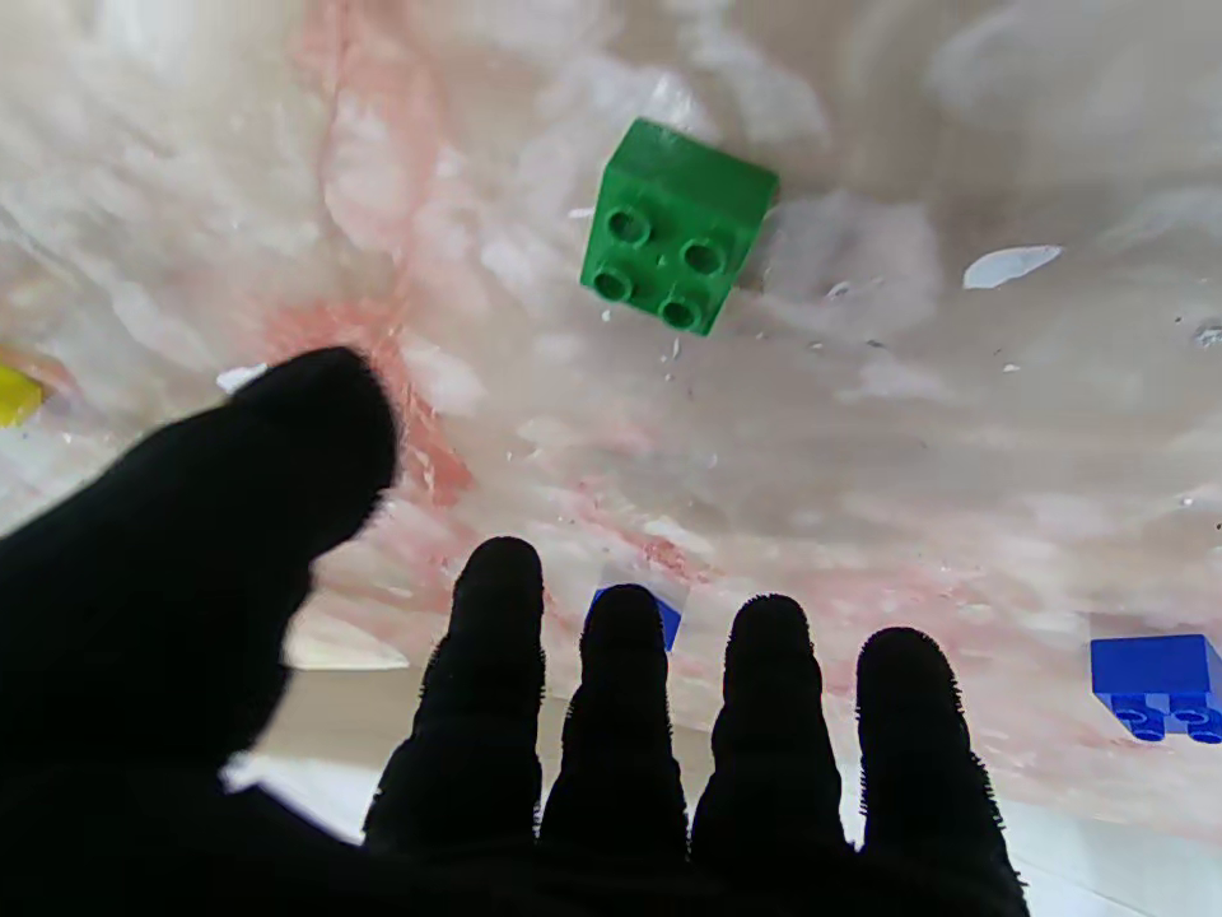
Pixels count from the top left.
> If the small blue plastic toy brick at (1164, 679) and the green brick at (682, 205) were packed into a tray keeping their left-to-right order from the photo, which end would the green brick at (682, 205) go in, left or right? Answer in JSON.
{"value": "left"}
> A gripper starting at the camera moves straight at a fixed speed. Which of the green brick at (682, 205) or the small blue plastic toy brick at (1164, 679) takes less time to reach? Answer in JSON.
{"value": "the green brick"}
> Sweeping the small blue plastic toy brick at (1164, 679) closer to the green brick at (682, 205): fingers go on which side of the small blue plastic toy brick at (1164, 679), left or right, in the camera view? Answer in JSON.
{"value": "right"}
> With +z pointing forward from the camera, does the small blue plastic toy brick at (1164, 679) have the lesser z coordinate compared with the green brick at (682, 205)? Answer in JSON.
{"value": "no"}
